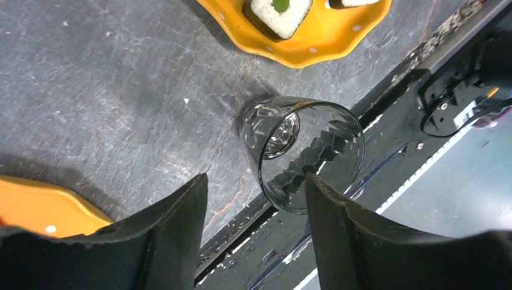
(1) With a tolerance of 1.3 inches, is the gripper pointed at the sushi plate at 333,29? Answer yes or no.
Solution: no
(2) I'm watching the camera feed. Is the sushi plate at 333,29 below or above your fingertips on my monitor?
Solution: above
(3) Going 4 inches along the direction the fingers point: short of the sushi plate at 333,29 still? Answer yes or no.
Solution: yes
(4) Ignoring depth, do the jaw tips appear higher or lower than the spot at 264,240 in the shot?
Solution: higher
